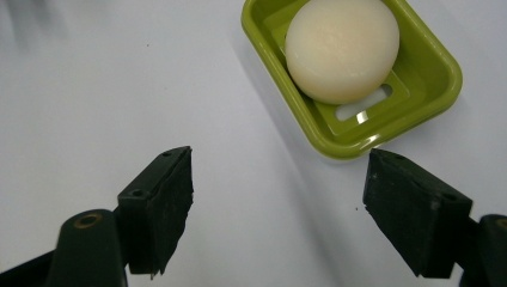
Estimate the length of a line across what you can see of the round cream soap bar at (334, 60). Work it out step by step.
True span ≈ 6.0 cm
Edge pixels: (286, 60), (395, 60)
Span in the image = 395 - 286 = 109 px
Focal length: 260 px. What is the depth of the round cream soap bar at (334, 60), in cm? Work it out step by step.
Distance from the camera = focal length · true span / span in the image = 260 · 6.0 / 109 = 14.3 cm
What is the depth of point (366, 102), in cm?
17.5
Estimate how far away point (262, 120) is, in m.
0.192
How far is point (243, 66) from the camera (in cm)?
20.4
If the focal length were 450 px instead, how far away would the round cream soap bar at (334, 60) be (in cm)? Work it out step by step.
Distance from the camera = focal length · true span / span in the image = 450 · 6.0 / 109 = 24.8 cm
